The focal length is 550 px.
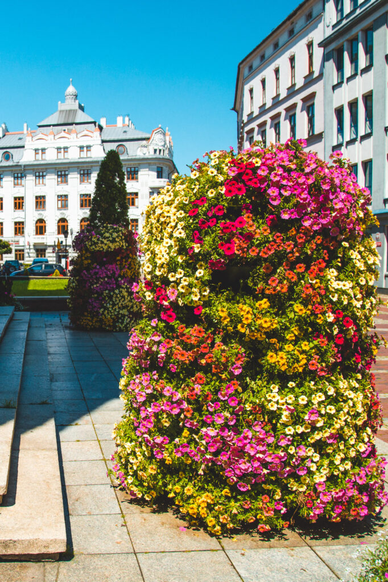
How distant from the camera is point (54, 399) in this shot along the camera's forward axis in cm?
620

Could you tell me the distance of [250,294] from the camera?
3.53 m

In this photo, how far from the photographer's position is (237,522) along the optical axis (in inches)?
130

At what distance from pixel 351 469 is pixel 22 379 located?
4493 mm

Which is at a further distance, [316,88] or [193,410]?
[316,88]

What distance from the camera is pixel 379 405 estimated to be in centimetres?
359

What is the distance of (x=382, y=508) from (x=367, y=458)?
0.56 meters

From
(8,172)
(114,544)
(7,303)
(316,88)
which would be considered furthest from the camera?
(8,172)

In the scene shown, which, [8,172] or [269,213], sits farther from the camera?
[8,172]

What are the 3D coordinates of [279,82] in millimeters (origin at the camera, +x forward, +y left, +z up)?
(37062, -5681, 13965)

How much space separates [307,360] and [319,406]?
274mm

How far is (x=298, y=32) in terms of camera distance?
33969 millimetres

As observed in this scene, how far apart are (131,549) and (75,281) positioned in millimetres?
10149

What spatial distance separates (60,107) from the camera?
70375 mm

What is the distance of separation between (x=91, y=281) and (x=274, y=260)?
952 cm

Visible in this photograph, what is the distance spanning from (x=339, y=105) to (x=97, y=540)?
29136 millimetres

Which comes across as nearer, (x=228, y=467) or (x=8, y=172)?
(x=228, y=467)

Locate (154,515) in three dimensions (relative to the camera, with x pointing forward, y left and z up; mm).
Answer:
(3580, 255, -1452)

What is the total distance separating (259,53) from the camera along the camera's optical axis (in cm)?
4028

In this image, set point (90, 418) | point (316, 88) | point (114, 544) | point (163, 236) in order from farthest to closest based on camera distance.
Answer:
point (316, 88), point (90, 418), point (163, 236), point (114, 544)

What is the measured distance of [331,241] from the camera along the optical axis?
343 cm

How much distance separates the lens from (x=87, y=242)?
1263 cm

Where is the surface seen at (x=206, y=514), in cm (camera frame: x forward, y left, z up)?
(329, -8, -133)
